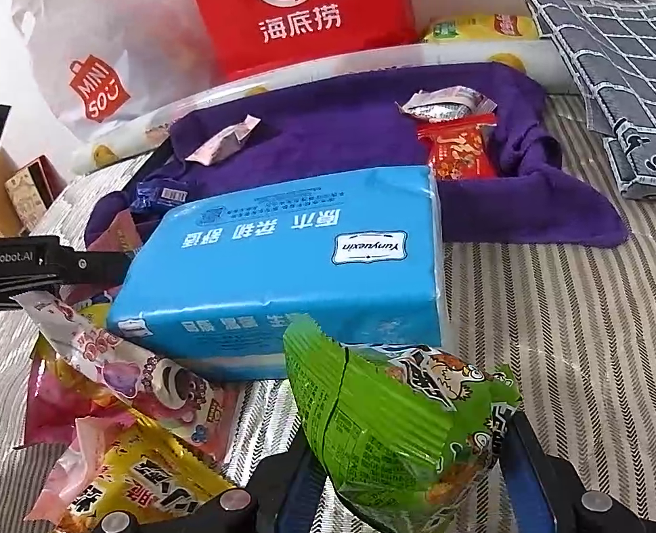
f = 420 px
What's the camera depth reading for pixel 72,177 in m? 0.563
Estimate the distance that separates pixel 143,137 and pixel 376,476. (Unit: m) 0.508
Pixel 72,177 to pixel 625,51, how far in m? 0.730
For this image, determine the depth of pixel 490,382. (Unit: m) 0.098
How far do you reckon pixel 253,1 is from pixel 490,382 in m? 0.460
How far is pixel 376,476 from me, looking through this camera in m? 0.078
